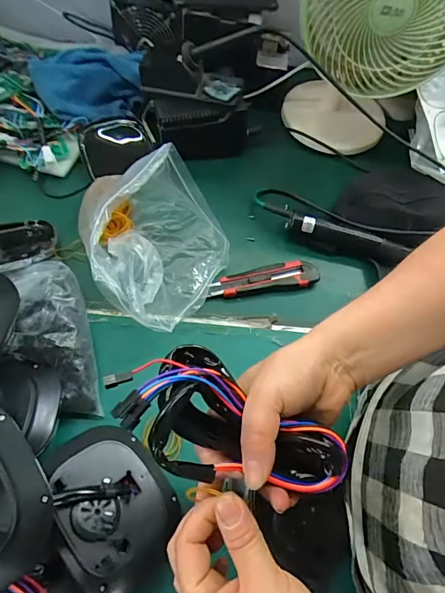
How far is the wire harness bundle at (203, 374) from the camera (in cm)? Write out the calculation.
Opposite edges: (134, 369), (325, 492)
Actual size ≈ 14.6 cm
Size in the image = √((325 - 134)² + (492 - 369)²) = 227 px
Focal length ≈ 400 px
Distance = focal length × actual size / size in the image = 400 × 14.6 / 227 = 25.7 cm
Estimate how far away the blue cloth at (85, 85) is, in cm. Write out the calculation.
Opposite edges: (32, 81), (140, 80)
Actual size ≈ 18.1 cm
Size in the image = √((140 - 32)² + (81 - 80)²) = 108 px
Distance = focal length × actual size / size in the image = 400 × 18.1 / 108 = 67.0 cm
